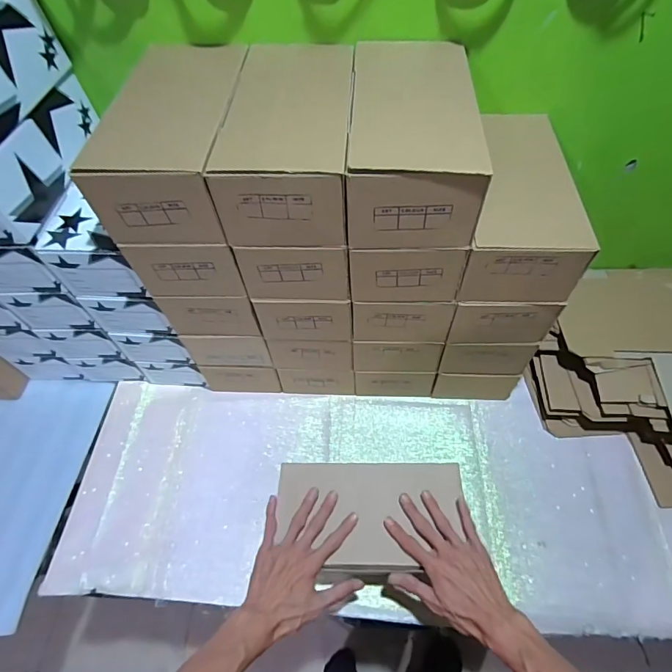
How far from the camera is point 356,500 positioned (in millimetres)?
629

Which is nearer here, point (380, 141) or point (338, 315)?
point (380, 141)

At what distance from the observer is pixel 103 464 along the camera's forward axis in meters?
0.758

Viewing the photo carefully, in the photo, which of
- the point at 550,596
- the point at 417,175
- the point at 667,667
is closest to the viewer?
the point at 417,175

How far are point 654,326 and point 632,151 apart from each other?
36.1cm

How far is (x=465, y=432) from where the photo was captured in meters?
0.767

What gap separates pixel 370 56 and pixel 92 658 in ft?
5.620

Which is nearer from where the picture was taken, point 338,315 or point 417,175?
point 417,175

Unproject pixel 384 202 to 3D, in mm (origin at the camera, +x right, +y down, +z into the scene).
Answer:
(49, -137, 430)

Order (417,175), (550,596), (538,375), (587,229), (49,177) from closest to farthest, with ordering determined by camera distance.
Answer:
(417,175), (587,229), (49,177), (550,596), (538,375)

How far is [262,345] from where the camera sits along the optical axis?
2.235ft

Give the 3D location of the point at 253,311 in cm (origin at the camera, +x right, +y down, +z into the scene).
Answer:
(-11.9, -3.5, 60.3)

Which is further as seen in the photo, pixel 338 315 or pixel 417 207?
pixel 338 315

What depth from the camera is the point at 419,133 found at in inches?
17.15

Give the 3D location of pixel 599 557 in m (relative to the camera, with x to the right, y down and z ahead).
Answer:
(0.409, 0.344, 0.651)

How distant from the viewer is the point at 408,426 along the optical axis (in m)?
0.776

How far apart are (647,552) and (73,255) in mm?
942

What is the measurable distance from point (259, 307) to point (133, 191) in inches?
8.61

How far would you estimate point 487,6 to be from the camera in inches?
20.14

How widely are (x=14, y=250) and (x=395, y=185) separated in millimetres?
489

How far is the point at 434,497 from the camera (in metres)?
0.609

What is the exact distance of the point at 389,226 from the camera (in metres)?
0.453

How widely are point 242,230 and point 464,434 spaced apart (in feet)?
1.766
